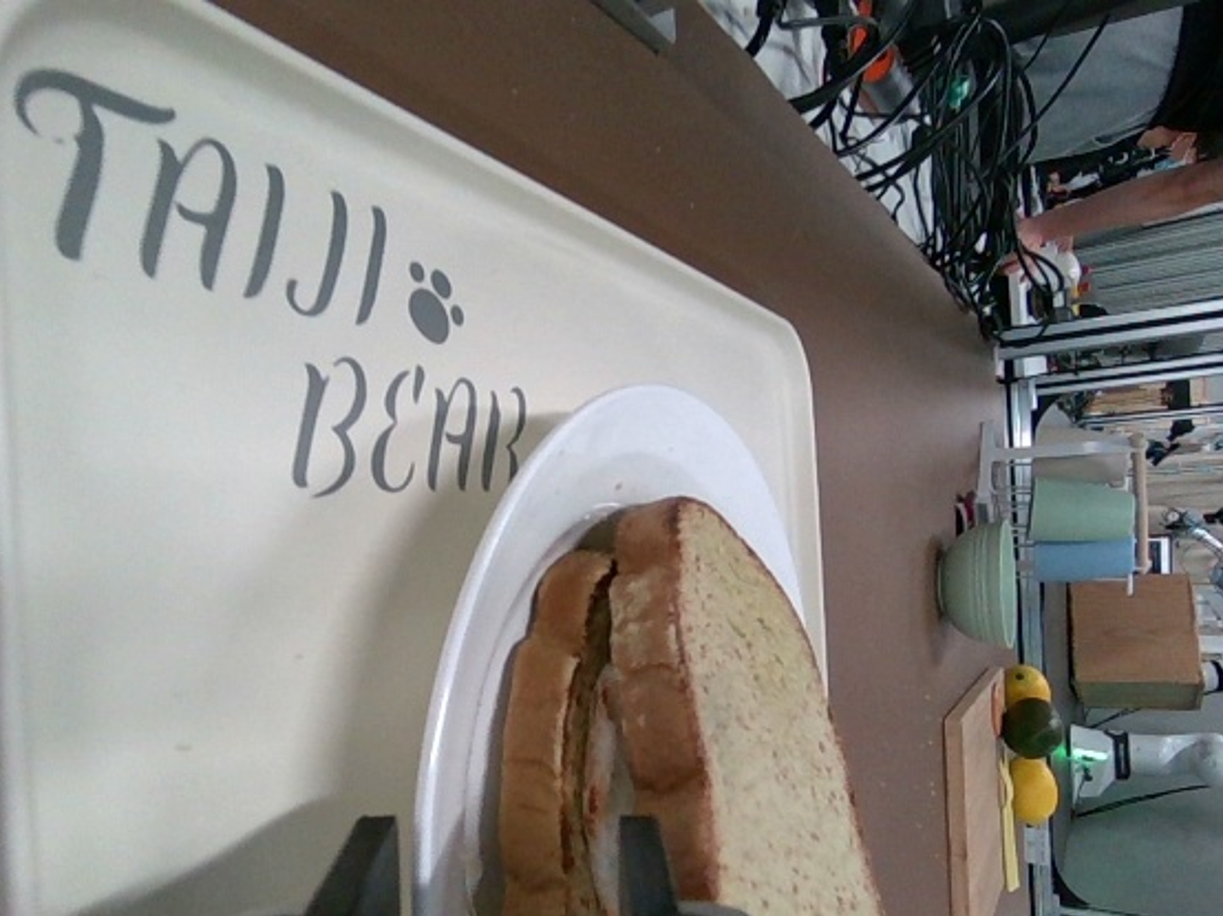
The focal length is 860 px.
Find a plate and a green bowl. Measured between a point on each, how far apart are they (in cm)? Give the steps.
Plate: at (645, 442), depth ≈ 23.9 cm
Green bowl: at (974, 568), depth ≈ 76.0 cm
Difference across the image ≈ 35.0 cm
Depth difference = 76.0 - 23.9 = 52.1 cm
Total distance = √(difference across the image² + depth difference²) = √(35.0² + 52.1²) = 62.8 cm
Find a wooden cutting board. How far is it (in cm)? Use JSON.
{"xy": [974, 722], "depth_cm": 84.1}
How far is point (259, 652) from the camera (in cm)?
16.4
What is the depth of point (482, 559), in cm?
16.5
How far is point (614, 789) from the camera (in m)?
0.19
